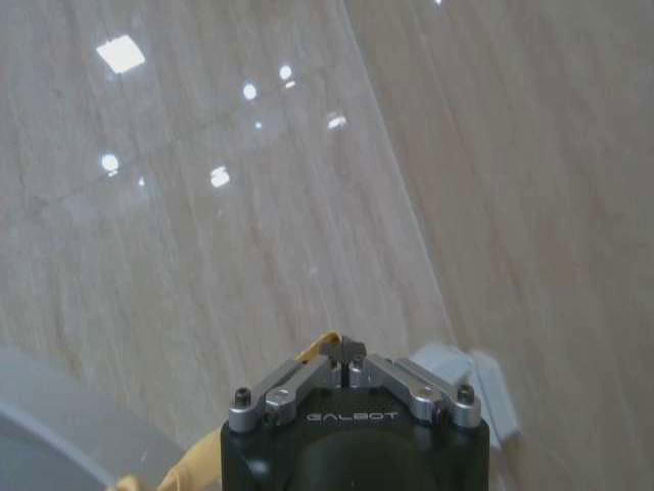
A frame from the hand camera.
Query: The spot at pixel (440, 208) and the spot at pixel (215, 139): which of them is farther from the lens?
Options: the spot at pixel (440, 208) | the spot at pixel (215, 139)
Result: the spot at pixel (215, 139)
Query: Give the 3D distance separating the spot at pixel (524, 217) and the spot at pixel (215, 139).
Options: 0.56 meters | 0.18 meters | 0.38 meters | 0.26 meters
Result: 0.56 meters
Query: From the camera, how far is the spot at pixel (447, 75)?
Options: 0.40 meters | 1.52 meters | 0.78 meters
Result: 0.40 meters
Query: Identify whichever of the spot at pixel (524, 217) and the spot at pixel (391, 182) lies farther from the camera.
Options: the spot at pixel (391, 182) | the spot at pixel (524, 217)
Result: the spot at pixel (391, 182)
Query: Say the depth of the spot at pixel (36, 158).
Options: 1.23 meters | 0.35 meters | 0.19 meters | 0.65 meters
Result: 0.65 meters
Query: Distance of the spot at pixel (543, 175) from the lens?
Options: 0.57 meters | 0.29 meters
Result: 0.29 meters
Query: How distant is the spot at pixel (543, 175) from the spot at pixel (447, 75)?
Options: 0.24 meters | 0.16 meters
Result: 0.16 meters
